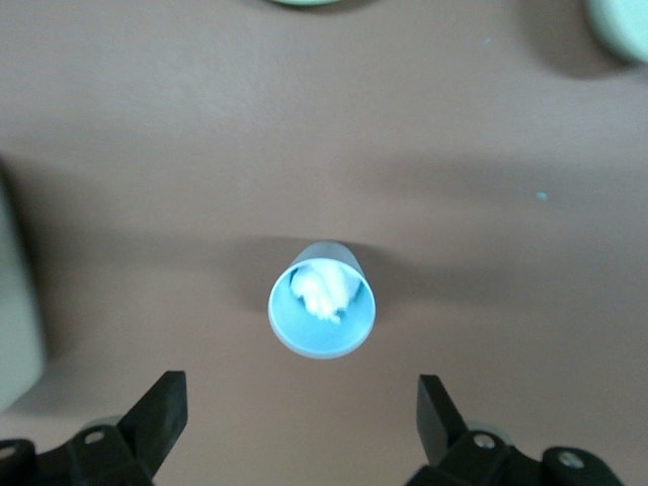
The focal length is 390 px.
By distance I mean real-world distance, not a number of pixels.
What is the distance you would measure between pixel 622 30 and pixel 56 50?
1.387ft

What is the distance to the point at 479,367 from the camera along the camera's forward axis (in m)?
0.39

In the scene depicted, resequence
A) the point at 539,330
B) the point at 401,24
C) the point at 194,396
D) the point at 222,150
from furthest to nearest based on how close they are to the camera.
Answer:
the point at 194,396 → the point at 539,330 → the point at 222,150 → the point at 401,24

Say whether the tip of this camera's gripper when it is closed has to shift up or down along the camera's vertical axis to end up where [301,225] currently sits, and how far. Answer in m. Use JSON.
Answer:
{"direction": "up", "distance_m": 0.082}

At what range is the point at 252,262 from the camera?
1.187 ft

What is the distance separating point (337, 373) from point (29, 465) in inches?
12.42

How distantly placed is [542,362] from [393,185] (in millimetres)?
230

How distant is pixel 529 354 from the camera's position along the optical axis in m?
0.38

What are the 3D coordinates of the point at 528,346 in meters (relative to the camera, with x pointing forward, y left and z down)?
(0.376, -0.194, 0.096)

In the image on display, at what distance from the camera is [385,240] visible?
0.35 m

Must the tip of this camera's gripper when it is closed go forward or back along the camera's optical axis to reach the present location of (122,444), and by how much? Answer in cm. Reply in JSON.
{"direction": "back", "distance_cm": 6.2}

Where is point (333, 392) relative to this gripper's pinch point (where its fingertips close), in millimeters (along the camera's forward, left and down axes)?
(236, -17, 86)

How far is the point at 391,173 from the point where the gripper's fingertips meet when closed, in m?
0.22

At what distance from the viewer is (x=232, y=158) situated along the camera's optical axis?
0.33 metres

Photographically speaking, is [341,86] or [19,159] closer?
[341,86]

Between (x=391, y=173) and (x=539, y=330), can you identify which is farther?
(x=539, y=330)

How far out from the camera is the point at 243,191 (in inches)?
13.48

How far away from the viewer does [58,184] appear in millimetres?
347

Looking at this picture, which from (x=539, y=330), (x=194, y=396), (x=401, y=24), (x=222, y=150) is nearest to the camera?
(x=401, y=24)

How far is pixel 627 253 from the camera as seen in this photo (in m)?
0.35

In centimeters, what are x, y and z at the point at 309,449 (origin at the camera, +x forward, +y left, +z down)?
(42.2, 1.9, 21.8)

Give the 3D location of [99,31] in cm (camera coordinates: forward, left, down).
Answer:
(30.9, 18.1, -17.1)

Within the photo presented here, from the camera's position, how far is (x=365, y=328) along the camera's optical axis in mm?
295

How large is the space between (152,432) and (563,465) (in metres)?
0.12

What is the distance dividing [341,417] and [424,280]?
0.563ft

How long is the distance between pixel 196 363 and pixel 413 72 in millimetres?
337

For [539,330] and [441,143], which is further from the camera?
[539,330]
